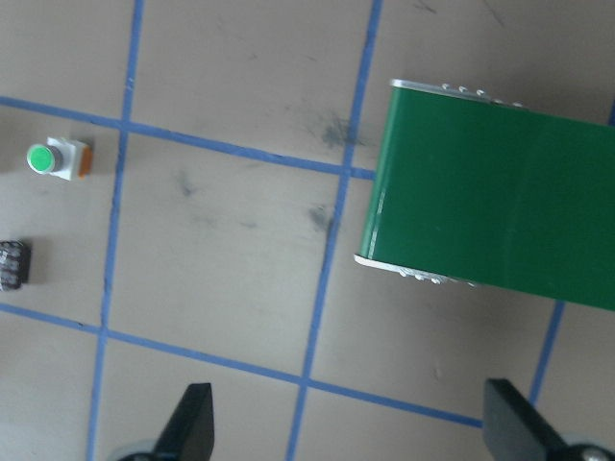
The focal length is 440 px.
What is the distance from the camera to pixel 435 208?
390 mm

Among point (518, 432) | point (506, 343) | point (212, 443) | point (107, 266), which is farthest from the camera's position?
point (107, 266)

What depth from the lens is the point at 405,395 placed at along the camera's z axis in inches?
19.36

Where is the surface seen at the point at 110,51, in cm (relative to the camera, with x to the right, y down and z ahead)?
(-21.3, -18.9, 46.9)

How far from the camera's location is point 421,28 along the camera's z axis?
0.43 meters

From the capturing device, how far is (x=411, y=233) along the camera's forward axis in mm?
395

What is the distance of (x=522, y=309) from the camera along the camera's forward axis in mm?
463

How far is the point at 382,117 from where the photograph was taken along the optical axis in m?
0.45

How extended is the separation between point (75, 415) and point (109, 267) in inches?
7.77

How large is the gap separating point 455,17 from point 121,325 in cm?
48.7

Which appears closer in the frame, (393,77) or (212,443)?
(212,443)

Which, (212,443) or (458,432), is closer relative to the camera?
(212,443)

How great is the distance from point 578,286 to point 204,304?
37.4 cm

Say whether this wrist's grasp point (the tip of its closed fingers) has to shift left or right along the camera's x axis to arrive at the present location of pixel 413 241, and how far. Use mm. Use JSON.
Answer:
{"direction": "right", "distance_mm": 79}

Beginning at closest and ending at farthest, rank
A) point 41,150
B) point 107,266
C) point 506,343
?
point 41,150 < point 506,343 < point 107,266

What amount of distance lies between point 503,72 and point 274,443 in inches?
18.55

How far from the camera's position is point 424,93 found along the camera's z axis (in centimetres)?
37.6

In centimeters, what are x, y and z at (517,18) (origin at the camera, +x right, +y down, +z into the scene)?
(19.6, -20.1, 42.2)

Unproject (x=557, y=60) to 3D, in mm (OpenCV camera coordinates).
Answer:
(235, -162, 423)

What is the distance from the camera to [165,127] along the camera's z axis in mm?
475

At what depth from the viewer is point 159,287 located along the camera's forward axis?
1.655 ft

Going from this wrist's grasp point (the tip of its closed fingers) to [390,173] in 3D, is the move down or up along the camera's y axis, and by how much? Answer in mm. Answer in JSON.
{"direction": "up", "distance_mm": 108}

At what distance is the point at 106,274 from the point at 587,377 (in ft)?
1.77

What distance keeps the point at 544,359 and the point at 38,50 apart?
0.63 meters

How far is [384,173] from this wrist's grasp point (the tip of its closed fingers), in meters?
0.26

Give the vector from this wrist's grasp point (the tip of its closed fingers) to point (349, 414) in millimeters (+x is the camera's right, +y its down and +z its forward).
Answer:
(31, 151, 342)
